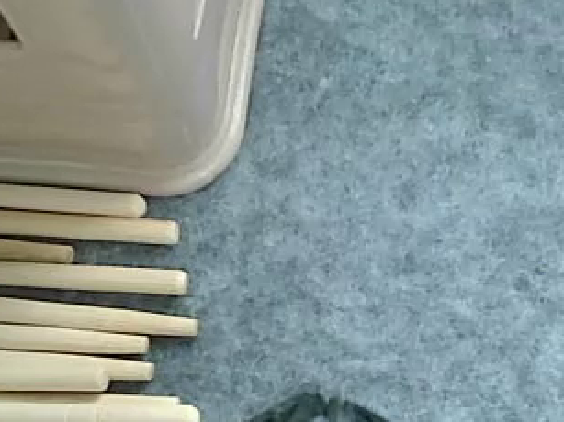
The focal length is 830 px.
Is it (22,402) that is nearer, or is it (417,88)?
(22,402)

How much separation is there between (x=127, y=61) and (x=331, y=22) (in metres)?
0.072

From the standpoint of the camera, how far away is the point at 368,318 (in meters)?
0.181

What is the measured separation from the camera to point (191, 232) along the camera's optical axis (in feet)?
0.637

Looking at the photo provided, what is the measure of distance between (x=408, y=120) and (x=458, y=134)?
0.012 m

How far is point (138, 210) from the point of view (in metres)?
0.193

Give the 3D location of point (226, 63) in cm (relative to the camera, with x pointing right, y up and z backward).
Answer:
(-1.2, 3.4, -19.7)

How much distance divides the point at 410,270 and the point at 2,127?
0.092 m

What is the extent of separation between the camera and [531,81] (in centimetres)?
19.8

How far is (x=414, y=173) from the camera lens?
19.3 centimetres

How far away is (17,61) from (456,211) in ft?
0.315

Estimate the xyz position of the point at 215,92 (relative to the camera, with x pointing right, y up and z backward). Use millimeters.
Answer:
(-15, 27, -191)

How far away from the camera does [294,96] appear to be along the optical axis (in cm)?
20.5

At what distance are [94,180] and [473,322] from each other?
9.1cm

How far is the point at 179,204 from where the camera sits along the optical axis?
0.647ft

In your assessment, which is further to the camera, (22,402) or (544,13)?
(544,13)

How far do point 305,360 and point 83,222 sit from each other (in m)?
0.059

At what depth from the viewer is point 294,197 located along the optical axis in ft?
0.639

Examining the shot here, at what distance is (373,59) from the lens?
20.6 centimetres

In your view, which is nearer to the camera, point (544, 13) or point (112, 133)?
point (112, 133)

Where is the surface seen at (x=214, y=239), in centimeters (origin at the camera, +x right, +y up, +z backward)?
(-1.5, -0.7, -19.3)
